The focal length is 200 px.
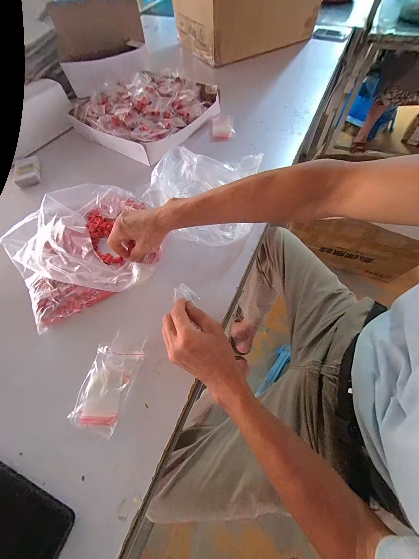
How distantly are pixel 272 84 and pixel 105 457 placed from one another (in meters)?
1.451

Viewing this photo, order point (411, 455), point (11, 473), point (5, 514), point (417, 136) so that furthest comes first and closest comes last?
point (417, 136), point (11, 473), point (5, 514), point (411, 455)

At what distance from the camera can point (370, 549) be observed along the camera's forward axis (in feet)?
0.685

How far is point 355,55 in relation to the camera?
1.073m

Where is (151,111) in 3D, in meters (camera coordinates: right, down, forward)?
(-0.160, -0.466, 0.565)

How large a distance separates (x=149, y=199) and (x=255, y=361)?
93.6 cm

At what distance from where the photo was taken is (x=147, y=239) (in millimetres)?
344

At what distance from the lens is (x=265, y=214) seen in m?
0.309

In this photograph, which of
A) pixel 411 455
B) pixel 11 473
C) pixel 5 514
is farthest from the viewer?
pixel 11 473

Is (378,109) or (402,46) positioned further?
(378,109)

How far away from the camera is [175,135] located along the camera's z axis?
552mm

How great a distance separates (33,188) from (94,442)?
0.668 meters

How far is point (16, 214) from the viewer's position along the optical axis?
0.581 meters

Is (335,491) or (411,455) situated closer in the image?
(411,455)

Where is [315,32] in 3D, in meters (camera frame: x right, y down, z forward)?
(0.494, -1.150, 0.950)

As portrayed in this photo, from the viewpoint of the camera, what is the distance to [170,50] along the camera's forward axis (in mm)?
1130

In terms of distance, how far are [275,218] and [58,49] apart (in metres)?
1.082

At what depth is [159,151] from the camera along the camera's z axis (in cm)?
55.3

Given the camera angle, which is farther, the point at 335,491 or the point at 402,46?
the point at 402,46

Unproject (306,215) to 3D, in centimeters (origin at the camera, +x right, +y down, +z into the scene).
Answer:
(13.9, -9.2, 29.2)

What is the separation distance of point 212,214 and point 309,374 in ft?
1.096

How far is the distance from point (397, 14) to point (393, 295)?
148.5 centimetres

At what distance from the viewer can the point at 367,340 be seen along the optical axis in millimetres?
331
